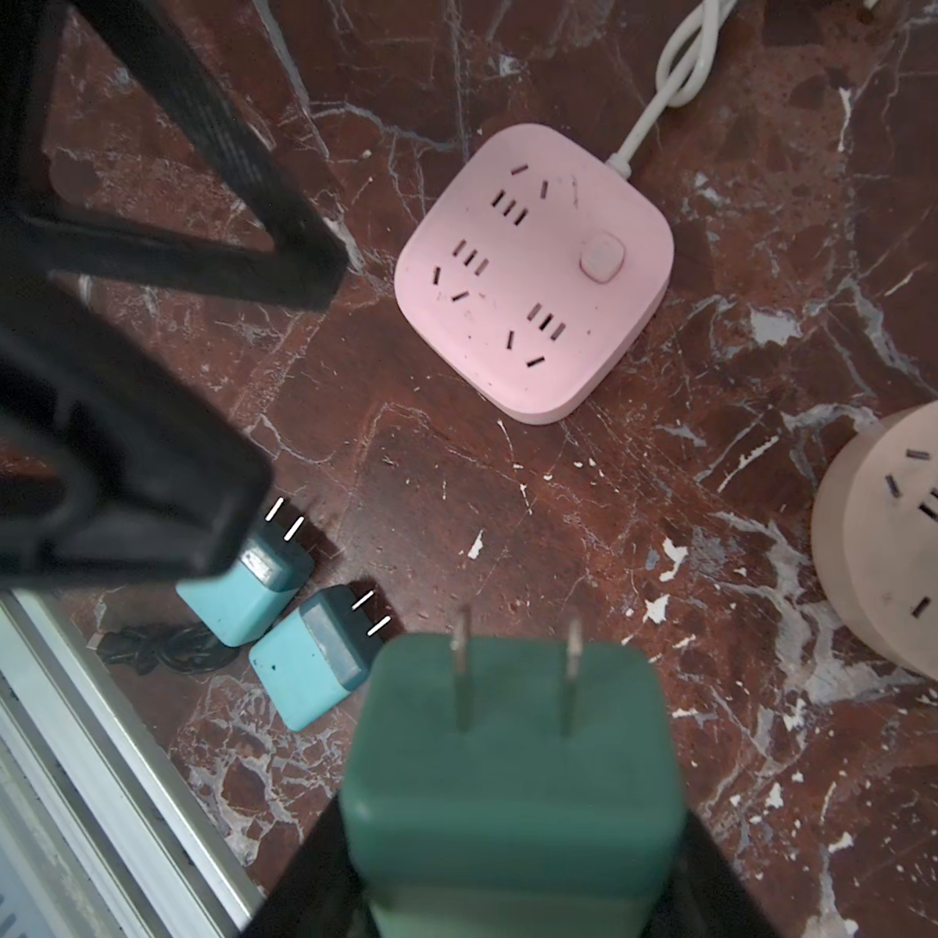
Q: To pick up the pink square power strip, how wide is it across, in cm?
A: Around 10.0 cm.
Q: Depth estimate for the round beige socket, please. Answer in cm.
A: Around 18.7 cm.
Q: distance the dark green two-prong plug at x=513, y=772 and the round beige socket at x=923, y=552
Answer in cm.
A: Around 19.4 cm.
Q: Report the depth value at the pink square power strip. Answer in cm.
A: Around 21.7 cm.
